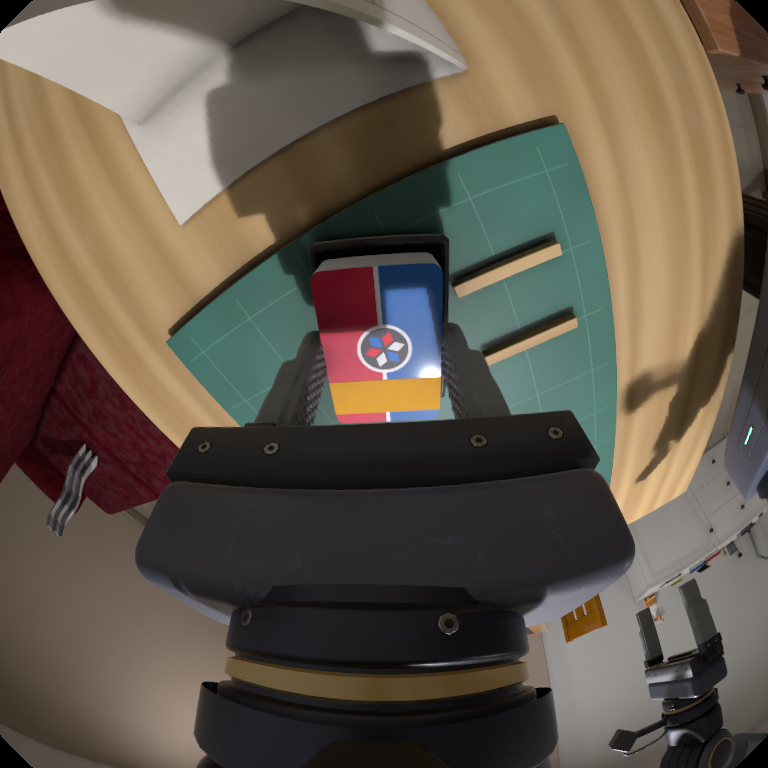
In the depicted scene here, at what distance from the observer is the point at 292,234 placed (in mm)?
164

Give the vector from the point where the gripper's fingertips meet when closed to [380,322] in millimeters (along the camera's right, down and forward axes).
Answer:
(-1, -7, -20)

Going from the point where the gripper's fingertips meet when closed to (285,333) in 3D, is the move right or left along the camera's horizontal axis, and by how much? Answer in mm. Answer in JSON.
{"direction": "left", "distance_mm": 62}

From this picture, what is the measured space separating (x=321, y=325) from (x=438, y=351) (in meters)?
0.058

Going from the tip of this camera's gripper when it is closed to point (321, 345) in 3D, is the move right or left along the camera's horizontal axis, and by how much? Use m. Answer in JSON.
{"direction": "left", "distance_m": 0.029}

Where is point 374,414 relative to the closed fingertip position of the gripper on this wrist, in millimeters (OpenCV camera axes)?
(-5, 38, 12)

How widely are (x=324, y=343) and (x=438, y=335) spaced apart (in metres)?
0.055

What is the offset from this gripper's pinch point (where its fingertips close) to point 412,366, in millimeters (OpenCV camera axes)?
(15, 13, -6)

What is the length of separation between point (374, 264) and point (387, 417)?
85 mm

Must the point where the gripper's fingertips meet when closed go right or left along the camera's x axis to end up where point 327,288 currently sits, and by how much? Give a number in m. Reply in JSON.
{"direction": "left", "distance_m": 0.024}

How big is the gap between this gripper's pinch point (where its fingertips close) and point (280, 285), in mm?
72

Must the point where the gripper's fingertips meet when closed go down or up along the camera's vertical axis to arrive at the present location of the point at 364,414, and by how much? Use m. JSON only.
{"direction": "down", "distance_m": 0.039}

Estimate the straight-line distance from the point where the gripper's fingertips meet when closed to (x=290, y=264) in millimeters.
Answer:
71

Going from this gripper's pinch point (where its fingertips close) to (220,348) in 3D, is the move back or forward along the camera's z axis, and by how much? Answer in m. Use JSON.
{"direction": "forward", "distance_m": 0.036}

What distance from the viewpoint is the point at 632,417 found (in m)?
0.248

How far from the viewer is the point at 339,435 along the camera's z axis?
0.250ft

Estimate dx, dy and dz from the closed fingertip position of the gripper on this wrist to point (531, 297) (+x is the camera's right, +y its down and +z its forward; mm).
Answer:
(92, -32, 13)

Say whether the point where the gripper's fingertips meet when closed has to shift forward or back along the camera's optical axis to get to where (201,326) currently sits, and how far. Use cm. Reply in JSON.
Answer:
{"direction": "forward", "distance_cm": 2.5}

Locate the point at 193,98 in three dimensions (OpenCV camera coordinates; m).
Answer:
(-0.112, -0.167, 0.104)

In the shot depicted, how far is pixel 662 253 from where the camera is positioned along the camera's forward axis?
0.506ft
